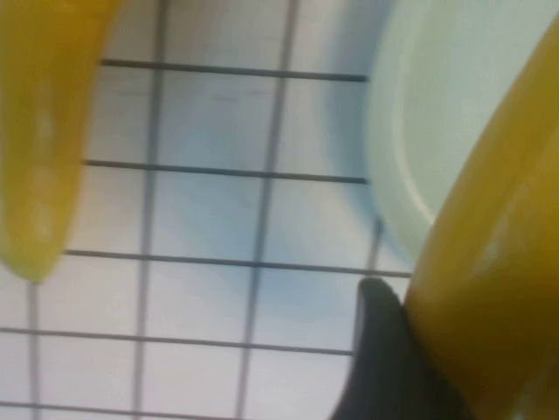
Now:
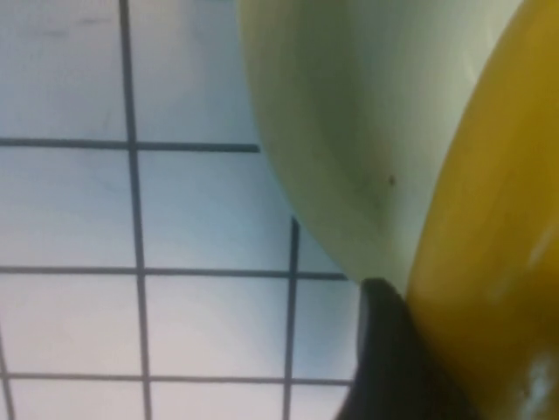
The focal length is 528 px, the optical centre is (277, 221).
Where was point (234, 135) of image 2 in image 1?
[334, 166]
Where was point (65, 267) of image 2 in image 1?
[201, 258]
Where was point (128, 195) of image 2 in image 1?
[253, 207]
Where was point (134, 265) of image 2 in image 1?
[251, 259]
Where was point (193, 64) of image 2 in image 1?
[310, 115]
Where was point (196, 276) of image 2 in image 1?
[296, 269]
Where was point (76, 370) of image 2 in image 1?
[199, 339]
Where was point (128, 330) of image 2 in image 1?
[242, 309]
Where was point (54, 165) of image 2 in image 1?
[203, 184]
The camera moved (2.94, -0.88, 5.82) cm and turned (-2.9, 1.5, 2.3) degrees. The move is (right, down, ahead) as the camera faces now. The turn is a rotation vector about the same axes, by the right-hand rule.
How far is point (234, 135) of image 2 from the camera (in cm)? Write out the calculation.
Match in image 1: (334, 166)
Lens distortion: small
Without the rotation = (334, 166) rotated by (2.9, -1.5, -2.3) degrees = (318, 137)
Shift in x = 318 − 234 = 84 px
Pixels from centre = 318 − 277 = 41 px
Depth = (focal length × move right − pixels from centre × move ahead) / shift = (528 × 2.94 − 41 × 5.82) / 84 = (1552.32 − 238.62) / 84 = 1313.7 / 84 = 15.6 cm
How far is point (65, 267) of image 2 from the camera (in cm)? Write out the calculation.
Match in image 1: (201, 258)
Lens distortion: small
Without the rotation = (201, 258) rotated by (2.9, -1.5, -2.3) degrees = (188, 235)
Shift in x = 188 − 65 = 123 px
Pixels from centre = 188 − 277 = -89 px
Depth = (focal length × move right − pixels from centre × move ahead) / shift = (528 × 2.94 − (-89) × 5.82) / 123 = (1552.32 − (-517.98)) / 123 = 2070.3 / 123 = 16.8 cm
